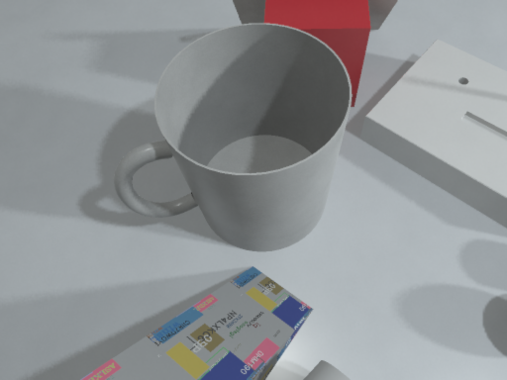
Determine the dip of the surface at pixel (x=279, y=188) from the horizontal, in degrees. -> 88 deg.
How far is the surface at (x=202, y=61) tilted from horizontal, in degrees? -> 88 deg.
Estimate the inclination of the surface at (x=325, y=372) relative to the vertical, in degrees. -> 33 deg.
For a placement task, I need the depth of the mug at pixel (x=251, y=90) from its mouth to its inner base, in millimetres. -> 100 mm.
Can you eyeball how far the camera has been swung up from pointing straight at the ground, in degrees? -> 29 deg.
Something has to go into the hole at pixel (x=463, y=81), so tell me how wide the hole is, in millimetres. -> 7 mm.
